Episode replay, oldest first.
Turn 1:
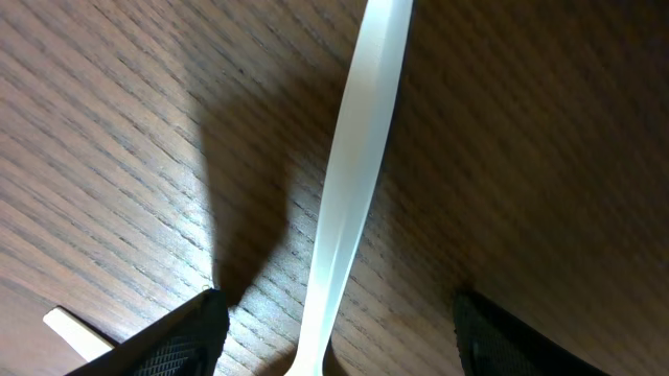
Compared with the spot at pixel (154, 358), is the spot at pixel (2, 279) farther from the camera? yes
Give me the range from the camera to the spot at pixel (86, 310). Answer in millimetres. 101 mm
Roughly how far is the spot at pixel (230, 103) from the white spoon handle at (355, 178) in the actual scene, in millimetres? 33 mm
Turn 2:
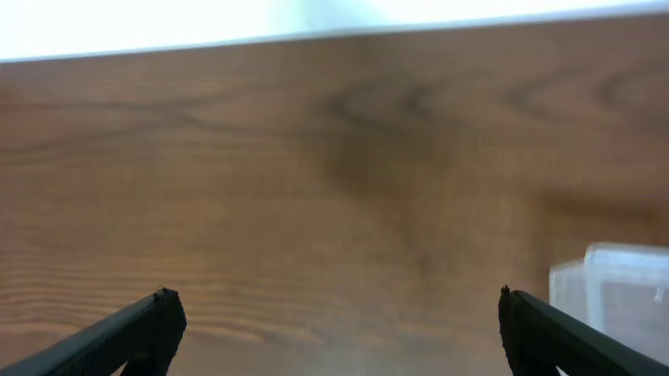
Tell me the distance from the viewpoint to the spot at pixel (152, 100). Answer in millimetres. 434 mm
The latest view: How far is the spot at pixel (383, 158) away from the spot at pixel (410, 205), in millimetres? 60 mm
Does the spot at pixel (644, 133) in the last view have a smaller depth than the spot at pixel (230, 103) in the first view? no
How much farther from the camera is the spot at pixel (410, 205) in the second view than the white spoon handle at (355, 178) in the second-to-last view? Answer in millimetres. 275 mm
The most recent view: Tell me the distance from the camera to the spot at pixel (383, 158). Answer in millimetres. 374 mm
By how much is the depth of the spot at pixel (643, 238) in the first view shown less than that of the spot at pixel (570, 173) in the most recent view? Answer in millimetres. 261 mm
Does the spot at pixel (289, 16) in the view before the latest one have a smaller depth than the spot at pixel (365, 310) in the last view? yes
